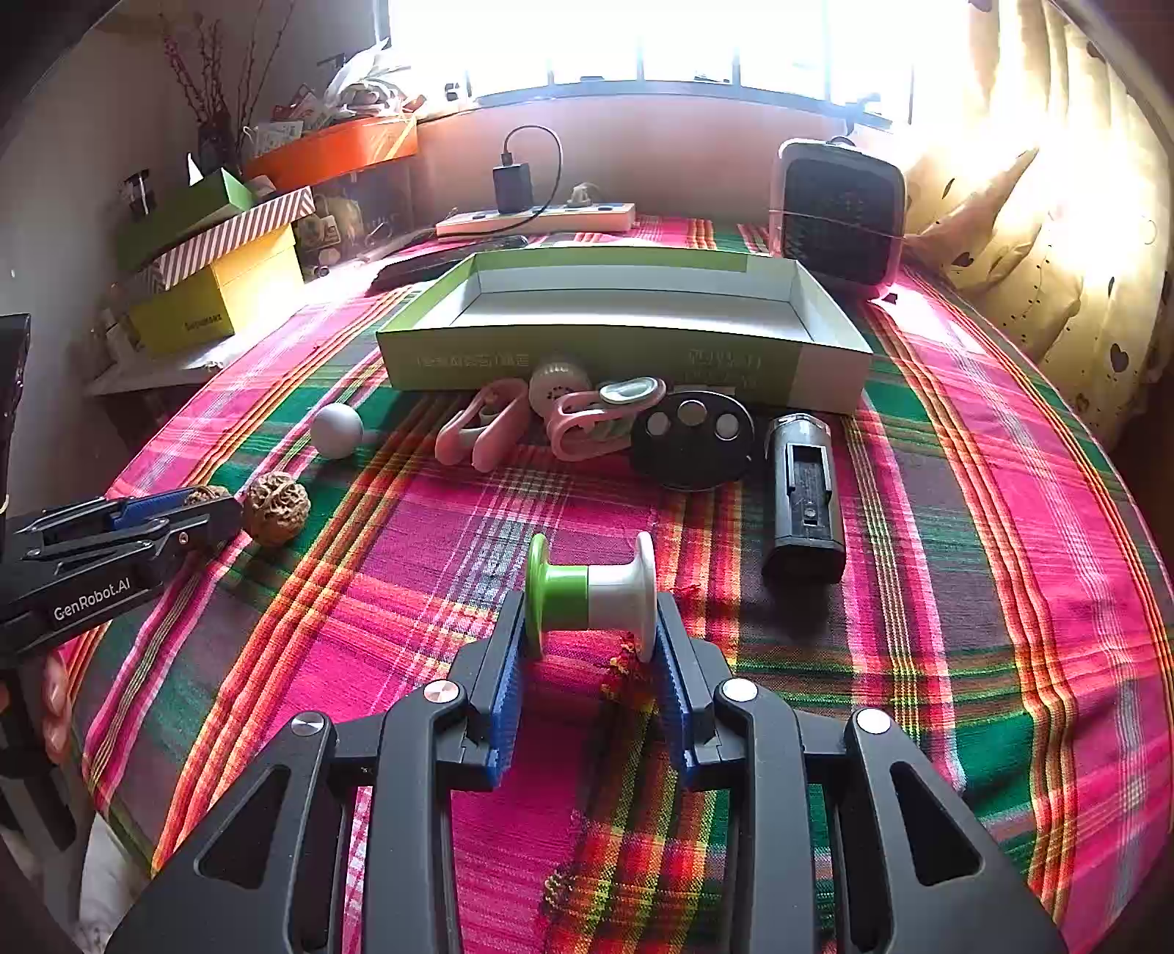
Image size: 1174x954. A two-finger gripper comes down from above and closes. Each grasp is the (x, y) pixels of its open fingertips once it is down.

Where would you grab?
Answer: [[723, 531], [864, 549]]

